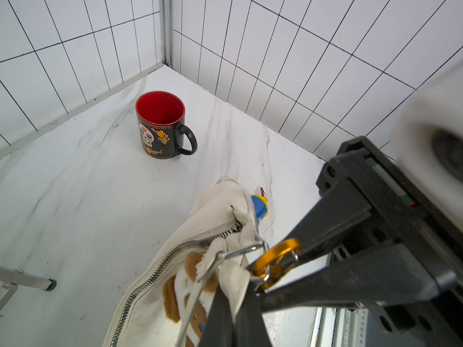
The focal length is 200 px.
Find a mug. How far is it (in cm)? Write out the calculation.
Location: (159, 108)
Edges: (139, 129), (184, 120)
Apparent size = sqrt((184 - 139)^2 + (129 - 120)^2) = 46 px
Physical size ≈ 9.5 cm
Distance from the camera = focal length * physical size / apparent size = 200 * 9.5 / 46 = 41.3 cm
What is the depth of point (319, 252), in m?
0.116
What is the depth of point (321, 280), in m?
0.097
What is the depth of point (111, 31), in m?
0.502
